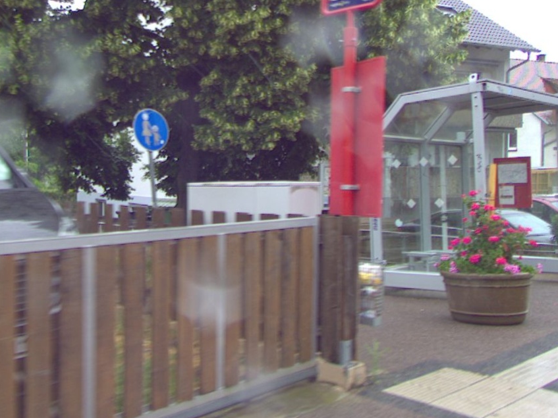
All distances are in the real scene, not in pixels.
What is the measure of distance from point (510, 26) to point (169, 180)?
21.8m

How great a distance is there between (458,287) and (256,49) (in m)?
5.17

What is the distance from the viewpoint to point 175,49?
12.1 m

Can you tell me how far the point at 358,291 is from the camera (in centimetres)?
902

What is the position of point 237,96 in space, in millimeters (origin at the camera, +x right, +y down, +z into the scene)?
(-659, -1691, 10272)

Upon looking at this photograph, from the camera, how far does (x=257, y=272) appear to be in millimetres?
5047

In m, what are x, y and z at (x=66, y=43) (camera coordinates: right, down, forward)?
(-3.25, -2.47, 9.61)

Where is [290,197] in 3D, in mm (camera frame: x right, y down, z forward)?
(66, -87, 4939)

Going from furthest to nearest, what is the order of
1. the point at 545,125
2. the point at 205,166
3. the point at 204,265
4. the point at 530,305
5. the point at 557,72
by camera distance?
the point at 557,72
the point at 545,125
the point at 205,166
the point at 530,305
the point at 204,265

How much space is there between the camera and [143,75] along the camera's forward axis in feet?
36.9

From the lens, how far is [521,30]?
3050cm

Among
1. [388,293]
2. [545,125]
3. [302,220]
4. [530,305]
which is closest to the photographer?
[302,220]

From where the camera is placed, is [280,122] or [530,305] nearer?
[530,305]

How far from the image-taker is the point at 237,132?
33.7 ft

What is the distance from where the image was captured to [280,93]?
34.4ft

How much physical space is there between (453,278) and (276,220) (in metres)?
3.50

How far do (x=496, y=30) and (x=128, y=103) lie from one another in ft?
72.9

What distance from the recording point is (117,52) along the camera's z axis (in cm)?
1035

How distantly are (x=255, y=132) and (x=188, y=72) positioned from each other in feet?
10.9

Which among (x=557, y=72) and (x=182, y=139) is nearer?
(x=182, y=139)

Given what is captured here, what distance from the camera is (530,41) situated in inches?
1170

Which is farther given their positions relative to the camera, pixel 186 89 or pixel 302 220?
pixel 186 89

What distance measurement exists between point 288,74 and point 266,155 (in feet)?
12.5
